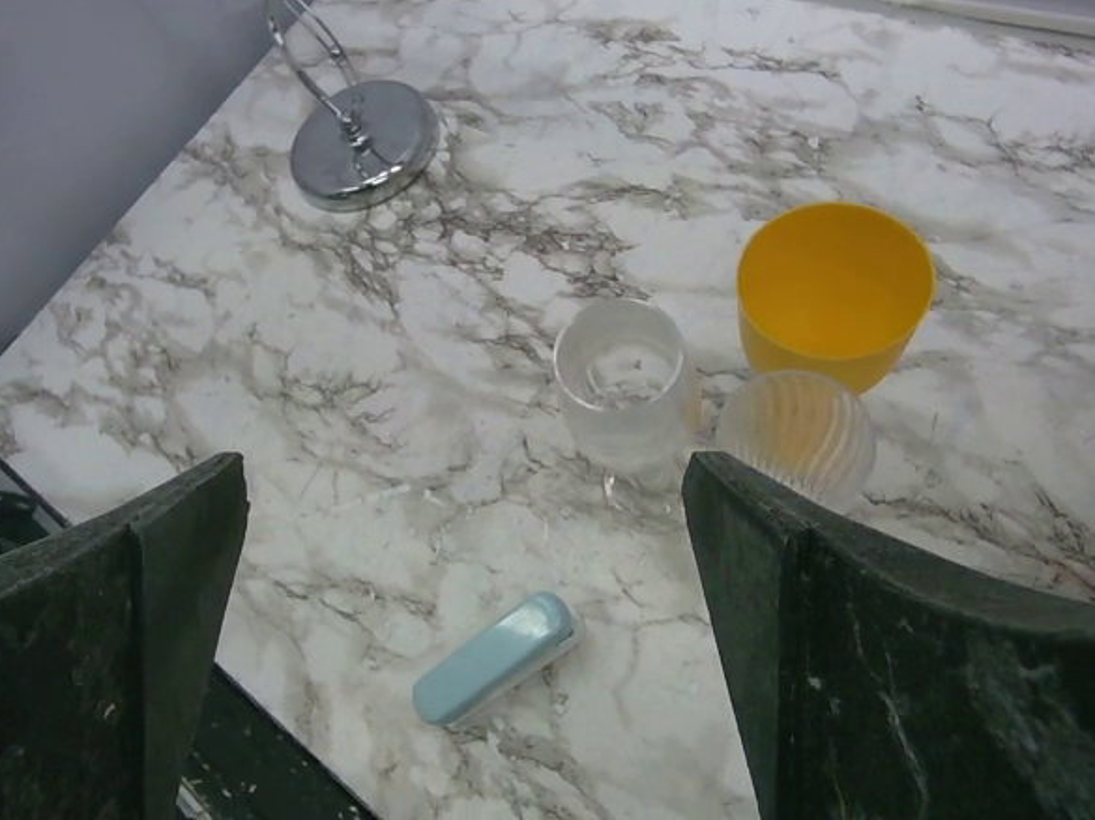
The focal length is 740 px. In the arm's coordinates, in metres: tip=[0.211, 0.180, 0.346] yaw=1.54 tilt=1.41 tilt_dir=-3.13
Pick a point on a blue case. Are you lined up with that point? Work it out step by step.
Blue case: at (540, 631)
Going straight down, the gripper lands at: (644, 677)
Offset right in the image ~ -0.050 m
Offset up in the image ~ 0.020 m
Image right, in the arm's axes = (cos(yaw), sin(yaw)) = (cos(1.54), sin(1.54)) = (0.031, 1.000)
Image up, in the arm's axes = (-sin(yaw), cos(yaw)) = (-1.000, 0.031)
Move = offset right * image right + offset up * image up = -0.050 * (0.031, 1.000) + 0.020 * (-1.000, 0.031) = (-0.022, -0.049) m
New position = tip + move = (0.211, 0.180) + (-0.022, -0.049) = (0.189, 0.131) m
Distance to move = sqrt((-0.022)**2 + (-0.049)**2) = 0.054 m
Lined up (within 0.02 m)? 0.054 >= 0.02, so no
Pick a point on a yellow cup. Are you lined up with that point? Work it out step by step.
Yellow cup: at (835, 278)
Going straight down, the gripper lands at: (644, 677)
Offset right in the image ~ 0.127 m
Offset up in the image ~ 0.159 m
Image right, in the arm's axes = (cos(yaw), sin(yaw)) = (cos(1.54), sin(1.54)) = (0.031, 1.000)
Image up, in the arm's axes = (-sin(yaw), cos(yaw)) = (-1.000, 0.031)
Move = offset right * image right + offset up * image up = 0.127 * (0.031, 1.000) + 0.159 * (-1.000, 0.031) = (-0.155, 0.132) m
New position = tip + move = (0.211, 0.180) + (-0.155, 0.132) = (0.056, 0.312) m
Distance to move = sqrt((-0.155)**2 + 0.132**2) = 0.204 m
Lined up (within 0.02 m)? 0.204 >= 0.02, so no
